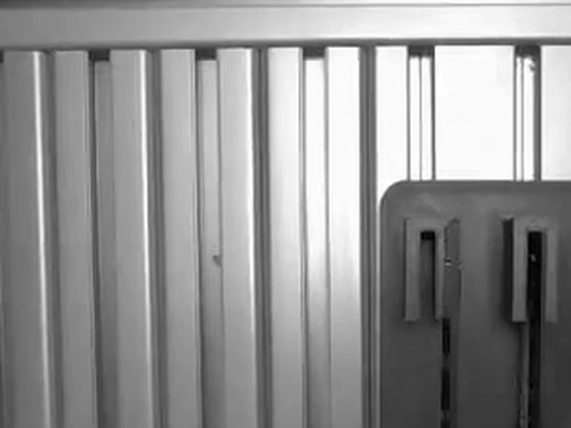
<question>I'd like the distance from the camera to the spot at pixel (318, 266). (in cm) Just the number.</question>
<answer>28.4</answer>
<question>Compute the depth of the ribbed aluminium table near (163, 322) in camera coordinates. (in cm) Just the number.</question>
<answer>29.0</answer>
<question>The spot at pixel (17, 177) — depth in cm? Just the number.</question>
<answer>30.2</answer>
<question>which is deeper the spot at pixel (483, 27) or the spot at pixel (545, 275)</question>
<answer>spot at pixel (483, 27)</answer>
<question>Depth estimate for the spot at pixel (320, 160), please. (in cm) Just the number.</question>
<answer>28.7</answer>
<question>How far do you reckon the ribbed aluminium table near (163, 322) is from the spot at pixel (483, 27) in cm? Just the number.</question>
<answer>16.4</answer>
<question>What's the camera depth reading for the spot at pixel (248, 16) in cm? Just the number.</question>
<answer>29.4</answer>
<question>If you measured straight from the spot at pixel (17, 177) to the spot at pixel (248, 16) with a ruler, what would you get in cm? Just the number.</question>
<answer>10.6</answer>
